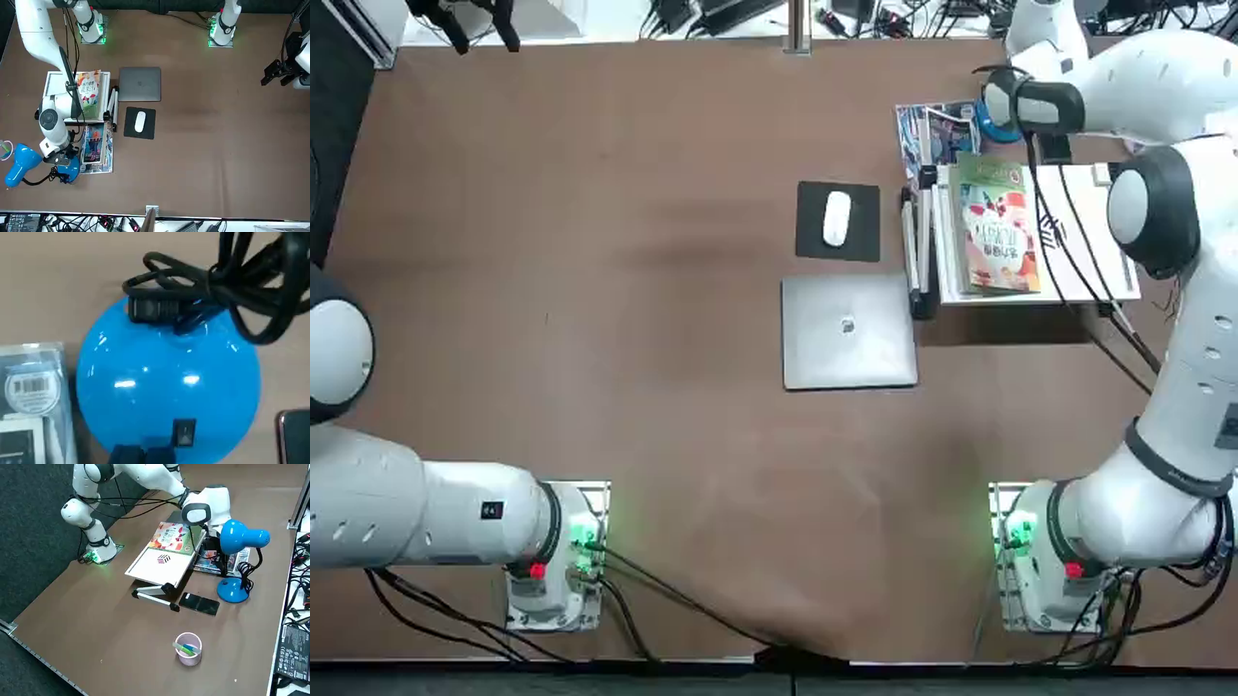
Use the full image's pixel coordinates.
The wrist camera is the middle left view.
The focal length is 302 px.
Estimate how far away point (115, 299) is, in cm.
22.5
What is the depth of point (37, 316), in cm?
21.2
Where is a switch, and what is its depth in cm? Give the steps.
Location: (184, 432)
Endpoints: (173, 432), (195, 433)
Apparent size = sqrt((195 - 173)^2 + (433 - 432)^2) = 22 px
Physical size: about 1.4 cm
Distance from the camera = focal length * physical size / apparent size = 302 * 1.4 / 22 = 19.2 cm
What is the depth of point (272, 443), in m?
0.242
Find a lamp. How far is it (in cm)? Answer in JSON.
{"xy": [168, 385], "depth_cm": 21.9}
